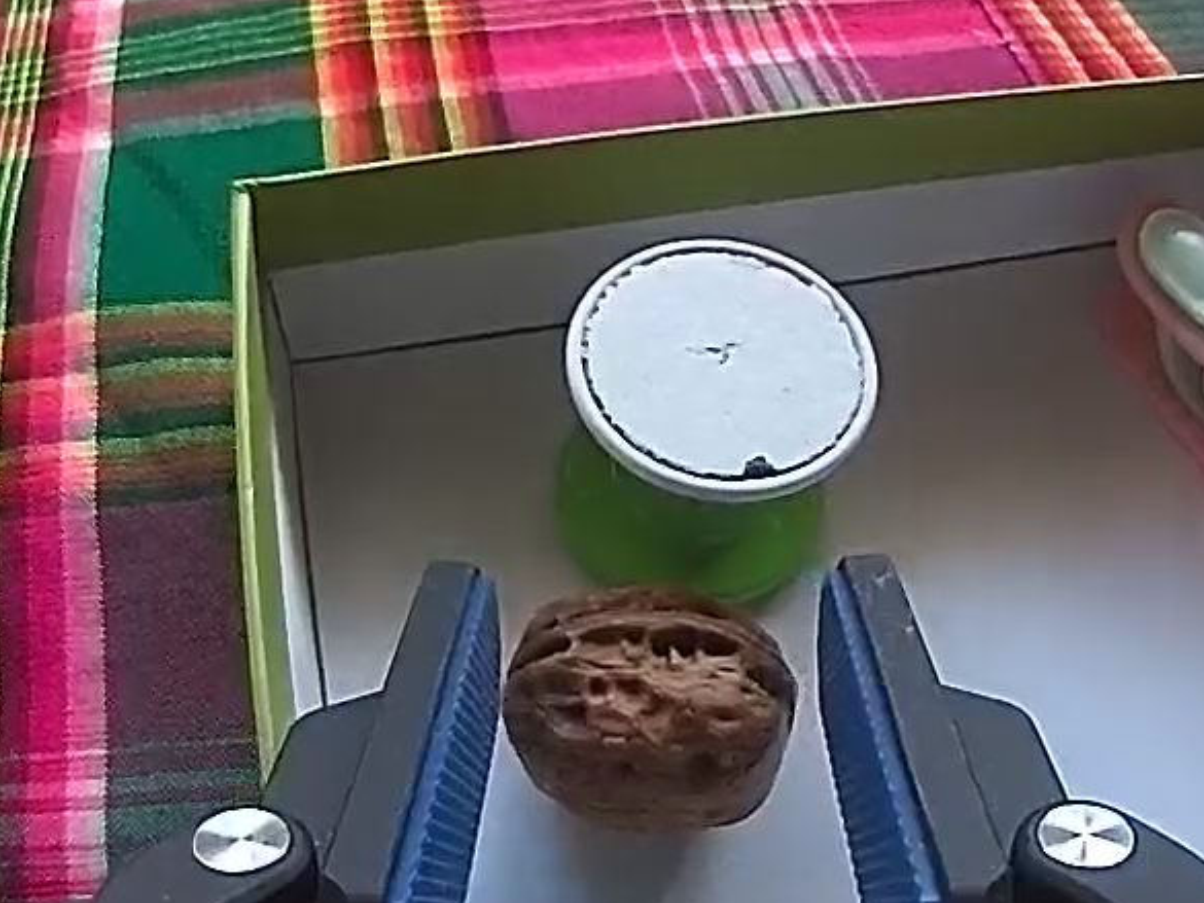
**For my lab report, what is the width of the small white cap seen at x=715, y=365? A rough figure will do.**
3 cm

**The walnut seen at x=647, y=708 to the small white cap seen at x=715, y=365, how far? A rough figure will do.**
4 cm

